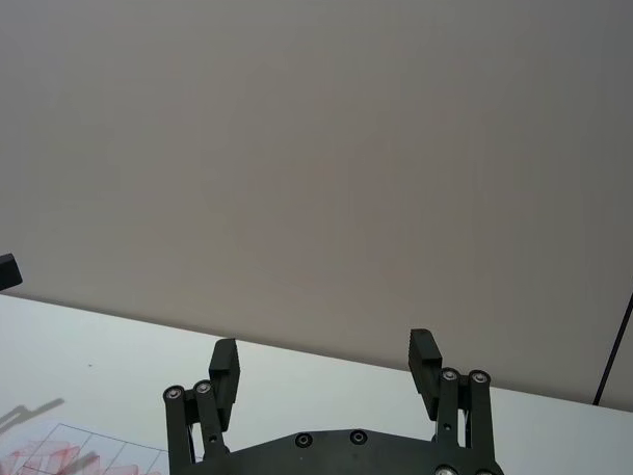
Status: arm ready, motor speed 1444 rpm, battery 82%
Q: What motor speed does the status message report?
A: 1444 rpm
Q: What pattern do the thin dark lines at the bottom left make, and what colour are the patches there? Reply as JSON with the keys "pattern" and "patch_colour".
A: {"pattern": "grid", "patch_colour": "red"}
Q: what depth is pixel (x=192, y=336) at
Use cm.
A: Roughly 46.5 centimetres
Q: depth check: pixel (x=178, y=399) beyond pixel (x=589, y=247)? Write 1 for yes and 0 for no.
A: 0
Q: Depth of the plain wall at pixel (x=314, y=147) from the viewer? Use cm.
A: Roughly 36.4 centimetres
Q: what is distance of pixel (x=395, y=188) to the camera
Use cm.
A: Roughly 35.9 centimetres
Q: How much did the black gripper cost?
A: I can't tell the gripper's price from a photo.
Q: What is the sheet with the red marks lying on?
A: It is lying on the white table surface.
